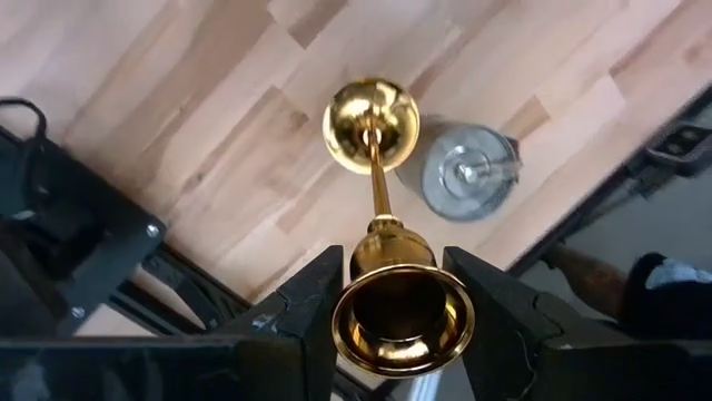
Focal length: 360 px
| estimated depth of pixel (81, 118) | 30cm. |
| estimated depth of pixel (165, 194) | 33cm. |
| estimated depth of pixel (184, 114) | 31cm. |
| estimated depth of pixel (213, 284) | 35cm. |
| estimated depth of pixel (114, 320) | 35cm. |
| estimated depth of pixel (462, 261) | 9cm. |
